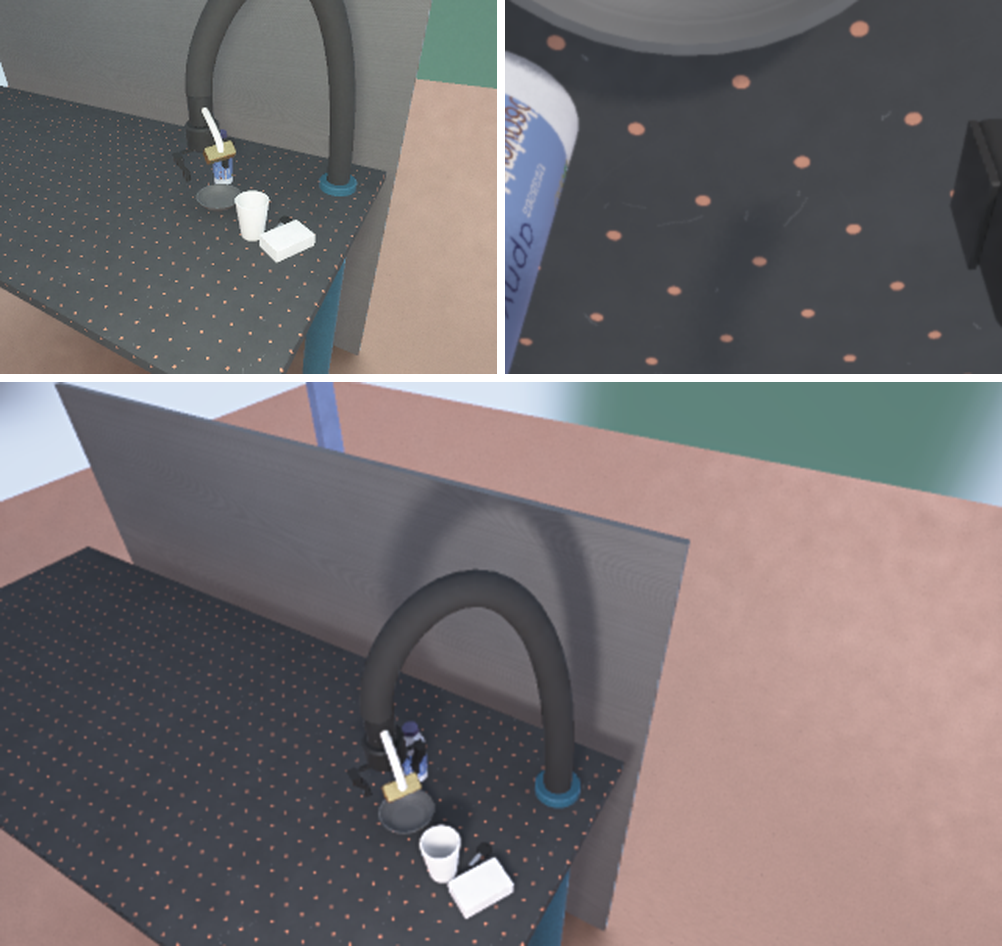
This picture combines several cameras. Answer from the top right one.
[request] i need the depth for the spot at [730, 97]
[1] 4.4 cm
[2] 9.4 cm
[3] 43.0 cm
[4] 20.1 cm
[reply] 4
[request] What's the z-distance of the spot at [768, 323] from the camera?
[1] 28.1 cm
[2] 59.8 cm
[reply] 1
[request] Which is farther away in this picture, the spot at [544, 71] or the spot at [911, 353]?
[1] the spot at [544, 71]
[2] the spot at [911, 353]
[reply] 2
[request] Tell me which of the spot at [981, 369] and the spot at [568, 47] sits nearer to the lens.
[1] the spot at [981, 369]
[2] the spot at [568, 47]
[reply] 2
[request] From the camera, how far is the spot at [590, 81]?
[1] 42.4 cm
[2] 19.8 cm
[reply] 2
